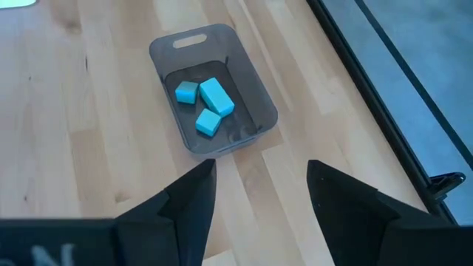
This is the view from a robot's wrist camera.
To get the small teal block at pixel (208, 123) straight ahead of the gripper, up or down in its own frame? down
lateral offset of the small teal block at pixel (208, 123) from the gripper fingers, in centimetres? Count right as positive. -5.6
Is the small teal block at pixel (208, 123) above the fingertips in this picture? yes
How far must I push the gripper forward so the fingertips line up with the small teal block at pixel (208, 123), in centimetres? 26.5
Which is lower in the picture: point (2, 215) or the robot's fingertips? point (2, 215)
